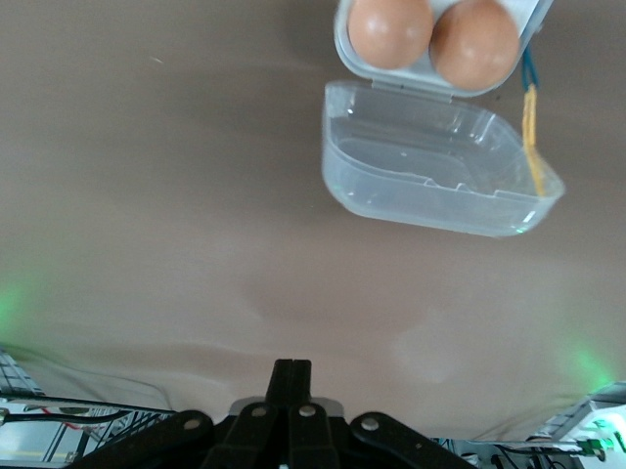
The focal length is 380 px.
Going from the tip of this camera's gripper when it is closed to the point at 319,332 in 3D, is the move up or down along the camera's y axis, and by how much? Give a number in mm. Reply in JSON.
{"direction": "down", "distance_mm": 56}

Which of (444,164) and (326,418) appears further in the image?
(444,164)

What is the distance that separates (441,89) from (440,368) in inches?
17.02

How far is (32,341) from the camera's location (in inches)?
19.73

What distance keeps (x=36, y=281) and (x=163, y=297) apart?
0.136m

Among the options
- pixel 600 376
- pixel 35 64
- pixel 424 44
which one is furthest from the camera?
pixel 600 376

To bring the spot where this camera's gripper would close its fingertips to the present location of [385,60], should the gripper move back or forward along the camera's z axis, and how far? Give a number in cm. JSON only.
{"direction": "forward", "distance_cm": 3.2}

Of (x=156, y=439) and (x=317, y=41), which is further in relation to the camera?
(x=317, y=41)

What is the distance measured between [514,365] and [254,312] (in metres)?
0.375

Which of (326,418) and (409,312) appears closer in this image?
(326,418)

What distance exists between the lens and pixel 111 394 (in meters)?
0.616

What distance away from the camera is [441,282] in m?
0.405

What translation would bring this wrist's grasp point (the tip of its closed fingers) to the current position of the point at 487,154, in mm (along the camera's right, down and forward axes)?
(113, -112, 61)

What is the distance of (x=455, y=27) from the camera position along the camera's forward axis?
0.630 ft

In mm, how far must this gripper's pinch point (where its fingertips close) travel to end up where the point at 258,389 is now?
471

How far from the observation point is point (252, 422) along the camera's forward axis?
0.366 feet

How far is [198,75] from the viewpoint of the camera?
0.842 feet

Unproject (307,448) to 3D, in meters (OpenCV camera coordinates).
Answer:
(-0.002, 0.051, 0.092)

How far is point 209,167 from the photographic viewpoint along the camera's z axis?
308 millimetres

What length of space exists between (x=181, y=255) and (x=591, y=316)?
47.1 centimetres

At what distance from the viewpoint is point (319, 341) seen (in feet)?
1.610

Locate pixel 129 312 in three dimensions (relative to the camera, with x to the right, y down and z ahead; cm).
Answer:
(-22.3, 8.8, 45.1)

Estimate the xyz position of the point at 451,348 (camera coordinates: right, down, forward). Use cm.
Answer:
(17.9, 14.5, 49.9)

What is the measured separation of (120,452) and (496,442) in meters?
0.852

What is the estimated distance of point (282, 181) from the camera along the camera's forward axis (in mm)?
317

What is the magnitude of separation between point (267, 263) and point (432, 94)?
0.229 meters

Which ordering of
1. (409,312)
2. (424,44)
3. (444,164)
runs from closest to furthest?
(424,44), (444,164), (409,312)
